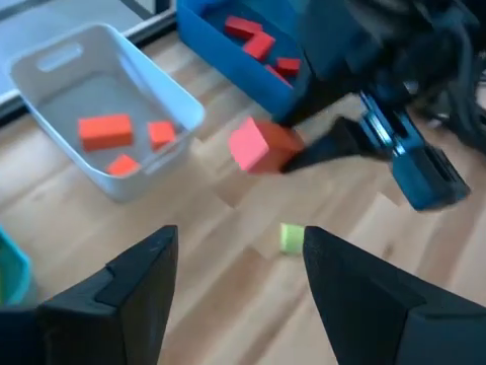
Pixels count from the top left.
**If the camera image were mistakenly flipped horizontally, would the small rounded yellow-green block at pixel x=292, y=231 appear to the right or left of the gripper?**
left

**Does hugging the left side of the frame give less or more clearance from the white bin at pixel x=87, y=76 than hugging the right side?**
less

